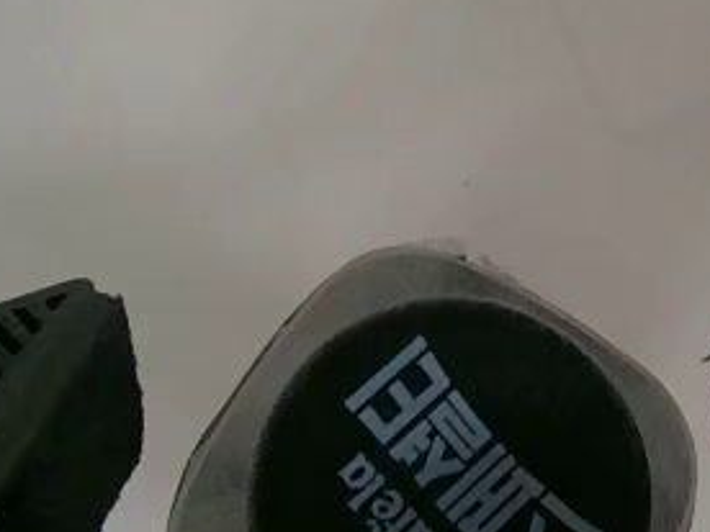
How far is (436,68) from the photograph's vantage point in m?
0.283

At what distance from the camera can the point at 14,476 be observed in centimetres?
9.3

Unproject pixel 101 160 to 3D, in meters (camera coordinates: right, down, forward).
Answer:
(-0.067, -0.029, 0.282)

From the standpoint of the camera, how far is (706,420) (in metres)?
0.257

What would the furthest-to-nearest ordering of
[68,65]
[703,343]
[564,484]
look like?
[68,65], [703,343], [564,484]

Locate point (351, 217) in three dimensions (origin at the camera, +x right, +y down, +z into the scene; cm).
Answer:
(0.0, -1.3, 27.5)

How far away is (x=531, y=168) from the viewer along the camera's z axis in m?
0.275

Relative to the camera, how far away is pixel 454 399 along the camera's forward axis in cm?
10.0

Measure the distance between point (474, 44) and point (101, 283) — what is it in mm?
121

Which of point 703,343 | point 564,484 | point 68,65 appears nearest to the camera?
point 564,484

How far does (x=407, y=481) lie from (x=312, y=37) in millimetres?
208

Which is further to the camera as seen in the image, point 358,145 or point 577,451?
point 358,145

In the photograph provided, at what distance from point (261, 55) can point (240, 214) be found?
47mm

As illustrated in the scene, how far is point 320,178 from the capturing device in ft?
0.911

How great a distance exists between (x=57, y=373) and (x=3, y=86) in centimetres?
20.2

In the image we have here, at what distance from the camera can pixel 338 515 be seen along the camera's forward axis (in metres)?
0.098

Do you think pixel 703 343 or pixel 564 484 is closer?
pixel 564 484

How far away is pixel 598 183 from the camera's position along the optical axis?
0.273 m

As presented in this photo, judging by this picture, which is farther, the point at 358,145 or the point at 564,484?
the point at 358,145

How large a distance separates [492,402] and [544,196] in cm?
18.1

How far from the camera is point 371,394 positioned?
0.328ft

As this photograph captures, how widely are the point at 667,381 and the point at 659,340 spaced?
11mm

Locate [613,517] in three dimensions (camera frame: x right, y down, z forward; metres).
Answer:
(0.025, 0.025, 0.097)
